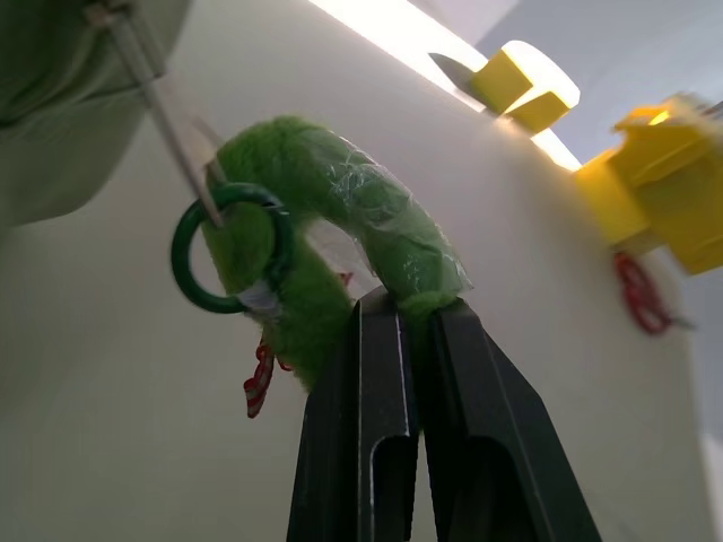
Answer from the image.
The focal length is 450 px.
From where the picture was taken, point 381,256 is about 0.088m away.
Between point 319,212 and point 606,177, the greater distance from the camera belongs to point 606,177.
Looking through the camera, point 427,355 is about 0.077m away.
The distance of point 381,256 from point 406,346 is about 0.022m.
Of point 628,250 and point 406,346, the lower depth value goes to point 406,346.
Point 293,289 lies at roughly 0.092m from the camera.
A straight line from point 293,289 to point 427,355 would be 0.031m long.
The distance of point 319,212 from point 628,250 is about 0.469m.
